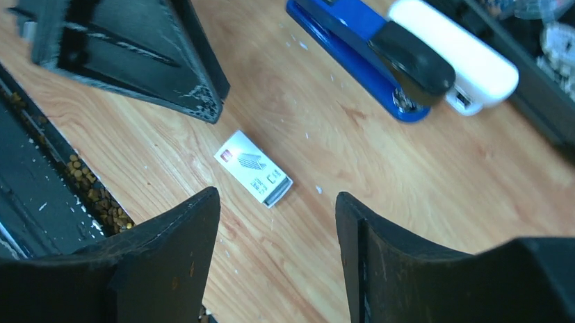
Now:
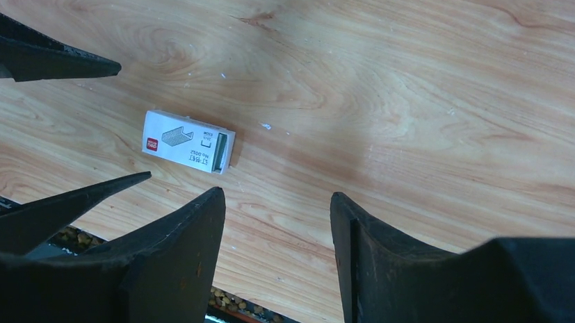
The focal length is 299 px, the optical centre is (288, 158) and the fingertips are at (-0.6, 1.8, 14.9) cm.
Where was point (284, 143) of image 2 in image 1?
[325, 208]
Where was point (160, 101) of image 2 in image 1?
[247, 126]
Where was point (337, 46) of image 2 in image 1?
[398, 162]
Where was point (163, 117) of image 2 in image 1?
[248, 140]
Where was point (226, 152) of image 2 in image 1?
[281, 194]
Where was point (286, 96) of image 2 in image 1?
[344, 176]
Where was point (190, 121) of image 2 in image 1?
[266, 156]
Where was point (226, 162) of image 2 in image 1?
[276, 200]
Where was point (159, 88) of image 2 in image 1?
[253, 117]
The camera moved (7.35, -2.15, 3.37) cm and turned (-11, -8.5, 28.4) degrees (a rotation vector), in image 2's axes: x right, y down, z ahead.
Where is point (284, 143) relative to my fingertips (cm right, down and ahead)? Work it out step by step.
In image 1: (325, 208)
Lens distortion: small
Corrected for the turn = (325, 208) rotated by (11, 8.5, -28.4) degrees = (375, 118)
Disparity in x = 375 − 284 = 91 px
Pixels from centre = 375 − 288 = 87 px
Depth = (focal length × move right − pixels from centre × move ahead) ÷ disparity = (299 × 7.35 − 87 × 3.37) ÷ 91 = (2197.65 − 293.19) ÷ 91 = 1904.46 ÷ 91 = 20.9 cm
Right of the camera = (x − centre x) × depth ÷ focal length = (284 − 288) × 20.9 ÷ 299 = -0.3 cm
Down from the camera = (y − centre y) × depth ÷ focal length = (143 − 158) × 20.9 ÷ 299 = -1.0 cm
From the fingertips = (right, down, depth) − fingertips = (-0.3, -1.0, 20.9) − (-0.6, 1.8, 14.9) = (0.3, -2.8, 6.0) cm
Would the fingertips close on that exact spot? no
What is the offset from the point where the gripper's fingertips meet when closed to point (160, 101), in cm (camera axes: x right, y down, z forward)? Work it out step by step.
In image 1: (247, 126)
Lens distortion: small
Corrected for the turn = (247, 126) rotated by (11, 8.5, -28.4) degrees = (265, 82)
Disparity in x = 265 − 160 = 105 px
Pixels from centre = 265 − 288 = -23 px
Depth = (focal length × move right − pixels from centre × move ahead) ÷ disparity = (299 × 7.35 − (-23) × 3.37) ÷ 105 = (2197.65 − (-77.51)) ÷ 105 = 2275.16 ÷ 105 = 21.7 cm
Right of the camera = (x − centre x) × depth ÷ focal length = (160 − 288) × 21.7 ÷ 299 = -9.3 cm
Down from the camera = (y − centre y) × depth ÷ focal length = (101 − 158) × 21.7 ÷ 299 = -4.1 cm
From the fingertips = (right, down, depth) − fingertips = (-9.3, -4.1, 21.7) − (-0.6, 1.8, 14.9) = (-8.7, -5.9, 6.8) cm
Would the fingertips close on that exact spot? no
